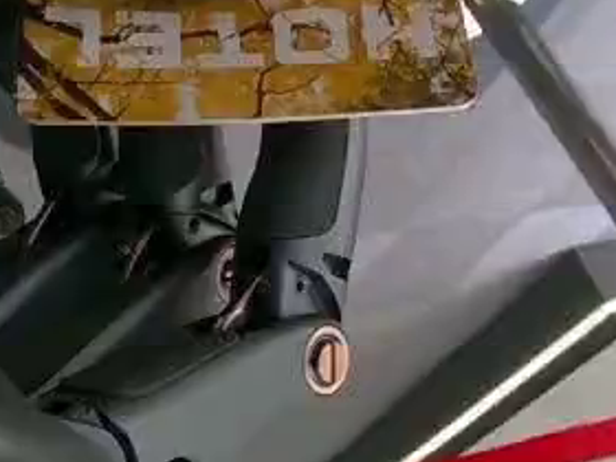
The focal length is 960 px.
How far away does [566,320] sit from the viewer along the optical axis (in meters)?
2.101

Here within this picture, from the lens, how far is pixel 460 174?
1683mm

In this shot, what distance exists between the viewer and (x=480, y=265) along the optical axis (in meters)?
2.028

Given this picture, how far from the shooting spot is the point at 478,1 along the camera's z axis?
4.262ft

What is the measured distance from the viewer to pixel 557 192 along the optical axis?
74.96 inches

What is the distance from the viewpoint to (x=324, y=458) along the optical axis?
264.1 centimetres

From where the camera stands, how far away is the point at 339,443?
2.592 meters

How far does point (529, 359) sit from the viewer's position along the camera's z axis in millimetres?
2151

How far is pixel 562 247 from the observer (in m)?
2.139
